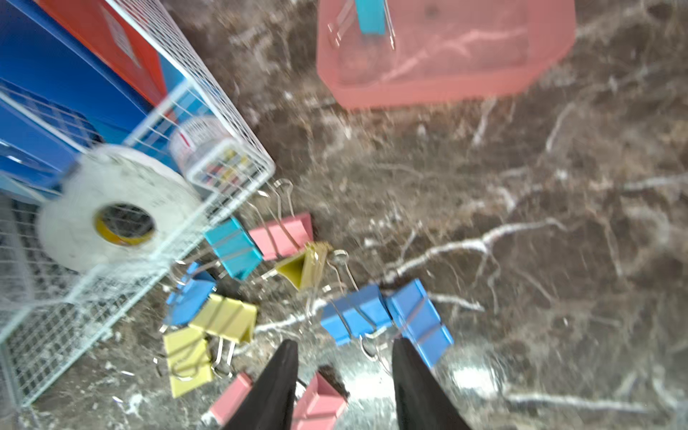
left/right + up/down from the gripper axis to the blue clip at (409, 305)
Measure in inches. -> The gripper should go 2.1 inches to the right and 2.3 inches down.
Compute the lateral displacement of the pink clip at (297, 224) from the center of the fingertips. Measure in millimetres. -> Should be 40 millimetres to the left.
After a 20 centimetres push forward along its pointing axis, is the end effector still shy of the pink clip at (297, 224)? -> no
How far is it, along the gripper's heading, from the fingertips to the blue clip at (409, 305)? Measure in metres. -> Roughly 0.081 metres ahead of the tips.
